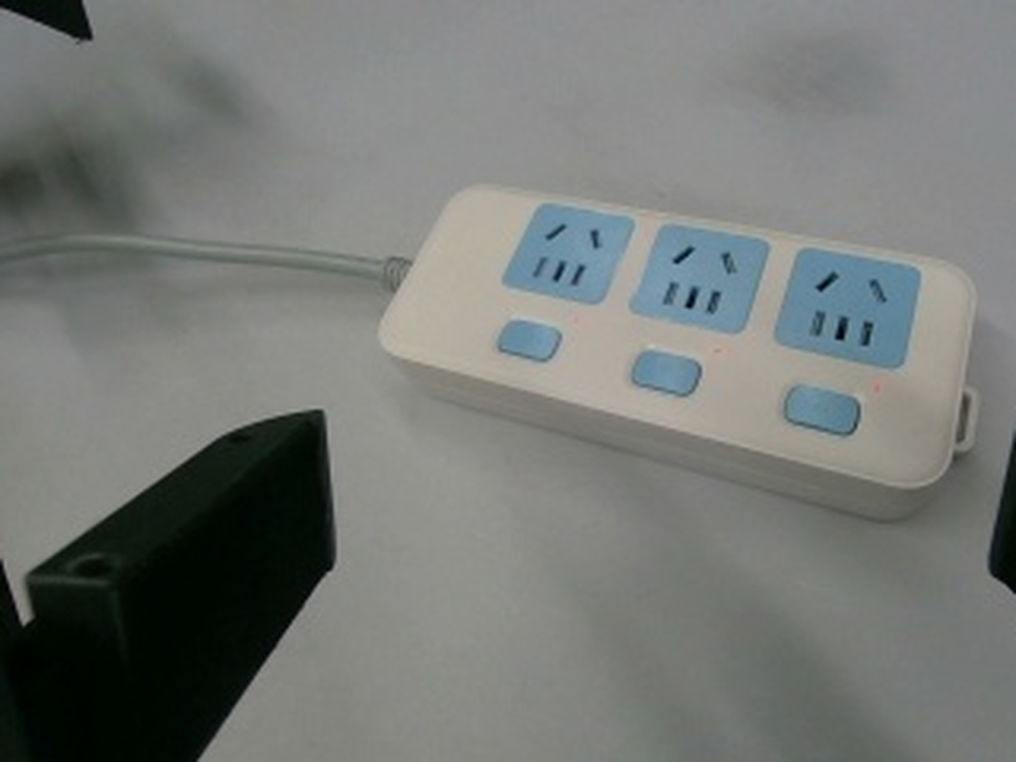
What is the distance between the camera and the small blue button located at (668, 373)? (Unit: cm) Round it. Answer in JSON. Answer: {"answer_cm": 19}
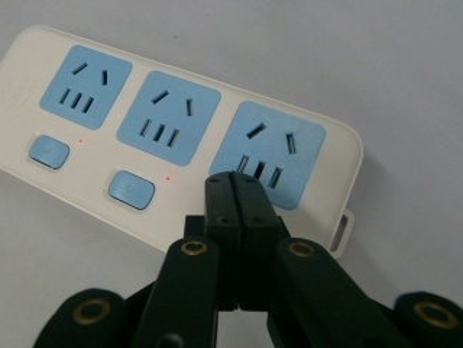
What is the distance between the camera and the small blue button located at (130, 189)? (Unit: cm) Round it. Answer in JSON. Answer: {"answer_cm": 12}
